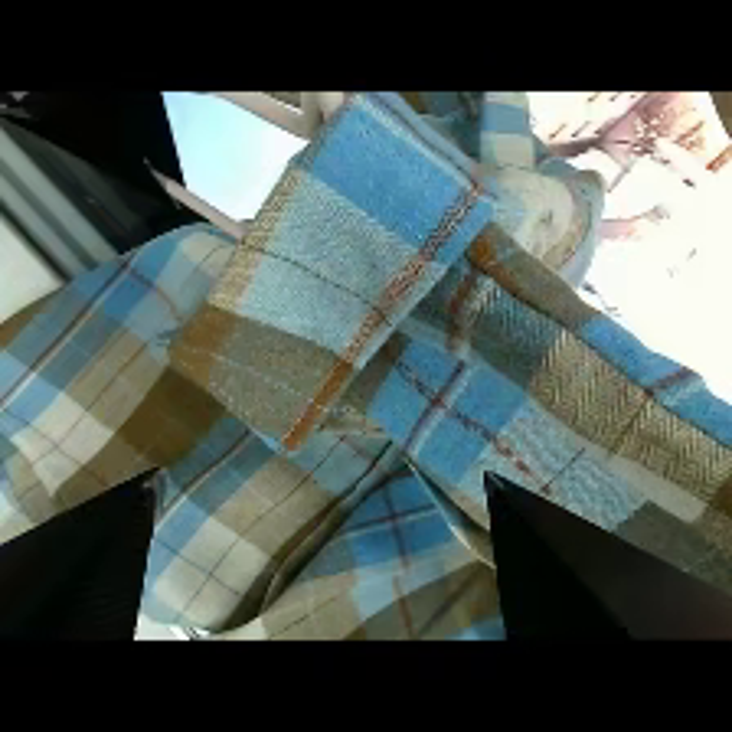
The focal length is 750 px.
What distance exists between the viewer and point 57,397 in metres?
0.51

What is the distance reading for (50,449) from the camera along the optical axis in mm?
513

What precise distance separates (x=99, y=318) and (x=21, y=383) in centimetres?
6.9

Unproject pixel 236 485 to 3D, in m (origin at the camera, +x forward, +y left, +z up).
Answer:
(0.484, 0.052, -0.051)

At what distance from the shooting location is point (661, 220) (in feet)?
1.49

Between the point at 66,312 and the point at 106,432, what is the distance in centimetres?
8.8

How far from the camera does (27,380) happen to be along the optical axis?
512 mm

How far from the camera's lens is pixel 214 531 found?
487 millimetres

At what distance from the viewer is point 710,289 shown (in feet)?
1.48

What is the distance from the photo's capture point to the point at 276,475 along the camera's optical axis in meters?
0.48

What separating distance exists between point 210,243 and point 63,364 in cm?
13.3

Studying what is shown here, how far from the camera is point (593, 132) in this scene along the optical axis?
1.505ft

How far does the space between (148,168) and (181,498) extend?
222 millimetres

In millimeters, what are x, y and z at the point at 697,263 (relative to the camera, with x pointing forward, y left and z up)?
(452, -229, 86)

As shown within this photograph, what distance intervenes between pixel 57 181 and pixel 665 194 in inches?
15.35

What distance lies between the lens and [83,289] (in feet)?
1.68

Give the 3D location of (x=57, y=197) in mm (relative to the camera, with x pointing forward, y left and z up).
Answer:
(508, 176, 141)

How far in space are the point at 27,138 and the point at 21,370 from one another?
0.16 metres
